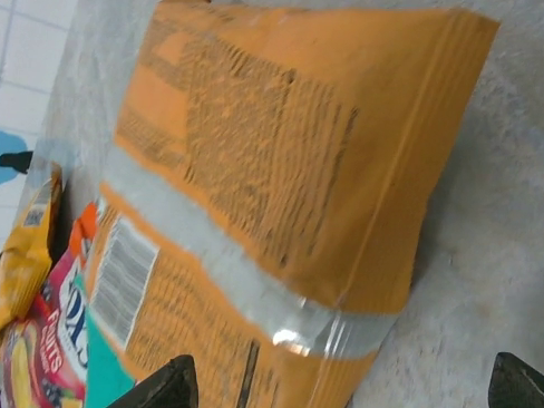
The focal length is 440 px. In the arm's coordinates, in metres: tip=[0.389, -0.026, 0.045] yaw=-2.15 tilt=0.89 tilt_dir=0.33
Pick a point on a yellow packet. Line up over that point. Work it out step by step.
Yellow packet: at (25, 258)
Where the gripper would land: (436, 348)
Error right in the picture ≈ -0.337 m
Error up in the picture ≈ 0.016 m
Picture right, in the arm's axes = (cos(yaw), sin(yaw)) = (cos(-2.15), sin(-2.15)) = (-0.547, -0.837)
Picture up, in the arm's axes = (-sin(yaw), cos(yaw)) = (0.837, -0.547)
Move = error right · picture right + error up · picture up = -0.337 · (-0.547, -0.837) + 0.016 · (0.837, -0.547) = (0.198, 0.273) m
Target = tip + move = (0.389, -0.026) + (0.198, 0.273) = (0.587, 0.247) m
Length of the move = √(0.198² + 0.273²) = 0.337 m
Lined up already (within 0.02 m)? 0.337 ≥ 0.02, so no
